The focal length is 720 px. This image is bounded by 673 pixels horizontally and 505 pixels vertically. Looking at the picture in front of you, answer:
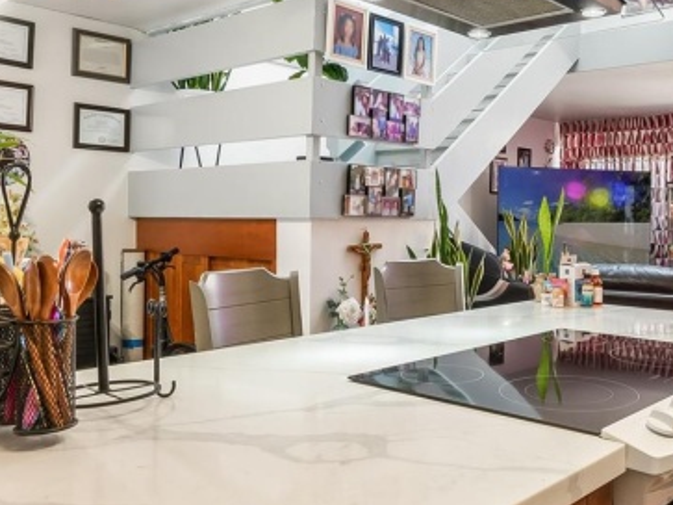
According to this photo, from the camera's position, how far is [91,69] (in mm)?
4720

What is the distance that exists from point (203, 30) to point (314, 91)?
3.70ft

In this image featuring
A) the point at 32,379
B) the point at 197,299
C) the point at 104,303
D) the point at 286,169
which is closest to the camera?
the point at 32,379

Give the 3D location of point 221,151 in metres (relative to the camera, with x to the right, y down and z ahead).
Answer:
(-0.70, -0.65, 4.79)

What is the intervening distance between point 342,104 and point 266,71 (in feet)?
3.84

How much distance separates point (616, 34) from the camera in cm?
492

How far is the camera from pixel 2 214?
167 inches

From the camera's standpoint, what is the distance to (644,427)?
1073mm

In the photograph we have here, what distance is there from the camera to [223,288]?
2259 millimetres

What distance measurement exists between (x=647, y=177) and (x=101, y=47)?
4794mm

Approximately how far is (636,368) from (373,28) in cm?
283

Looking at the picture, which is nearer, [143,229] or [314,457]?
[314,457]

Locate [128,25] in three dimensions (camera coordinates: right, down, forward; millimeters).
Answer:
(-1262, -1431, 4769)

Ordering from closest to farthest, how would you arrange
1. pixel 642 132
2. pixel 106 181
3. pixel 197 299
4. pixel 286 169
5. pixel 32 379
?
1. pixel 32 379
2. pixel 197 299
3. pixel 286 169
4. pixel 106 181
5. pixel 642 132

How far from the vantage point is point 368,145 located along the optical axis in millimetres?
4330

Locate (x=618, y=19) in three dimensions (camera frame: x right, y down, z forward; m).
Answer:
(2.01, -1.66, 4.85)

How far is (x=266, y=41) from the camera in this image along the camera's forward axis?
3.93m

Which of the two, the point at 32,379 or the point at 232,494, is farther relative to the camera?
the point at 32,379

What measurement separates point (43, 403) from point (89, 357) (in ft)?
12.2

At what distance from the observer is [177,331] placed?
4537 millimetres

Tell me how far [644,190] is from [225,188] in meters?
4.27

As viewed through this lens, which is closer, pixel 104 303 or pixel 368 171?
pixel 104 303

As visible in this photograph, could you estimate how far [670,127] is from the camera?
7057 millimetres
